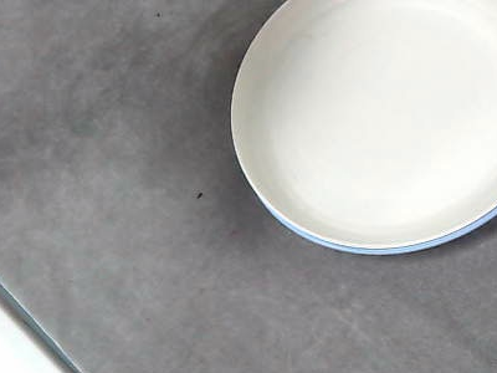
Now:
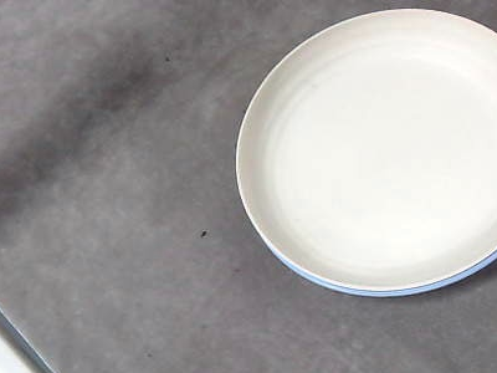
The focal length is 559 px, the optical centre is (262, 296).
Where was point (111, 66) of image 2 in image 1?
[100, 23]
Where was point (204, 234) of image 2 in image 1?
[200, 195]
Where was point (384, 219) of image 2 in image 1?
[384, 175]
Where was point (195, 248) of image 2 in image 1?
[191, 209]
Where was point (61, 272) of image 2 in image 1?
[56, 238]
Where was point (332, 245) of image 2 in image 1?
[331, 203]
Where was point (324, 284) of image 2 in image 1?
[324, 243]
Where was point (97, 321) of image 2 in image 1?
[94, 286]
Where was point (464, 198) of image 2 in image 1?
[466, 151]
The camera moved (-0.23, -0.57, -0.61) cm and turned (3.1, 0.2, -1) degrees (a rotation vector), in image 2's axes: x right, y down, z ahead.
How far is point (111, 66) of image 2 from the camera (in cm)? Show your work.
Same point in image 1: (100, 23)
Lens distortion: small
With the camera's turn undone = (100, 23) rotated by (-3.1, -0.2, 1) degrees = (106, 57)
Shift in y = 57 - 66 = -9 px, too small to triangulate
Depth ≈ 50.8 cm
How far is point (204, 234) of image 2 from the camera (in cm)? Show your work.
Same point in image 1: (200, 195)
Lens distortion: small
With the camera's turn undone = (200, 195) rotated by (-3.1, -0.2, 1) degrees = (200, 225)
Shift in y = 225 - 234 = -9 px, too small to triangulate
Depth ≈ 42.3 cm
